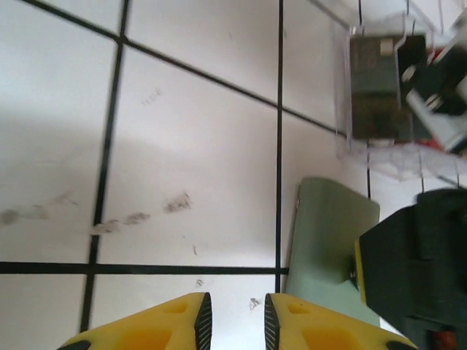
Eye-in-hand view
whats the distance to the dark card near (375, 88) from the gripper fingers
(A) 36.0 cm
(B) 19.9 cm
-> B
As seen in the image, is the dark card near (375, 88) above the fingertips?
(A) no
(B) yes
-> B
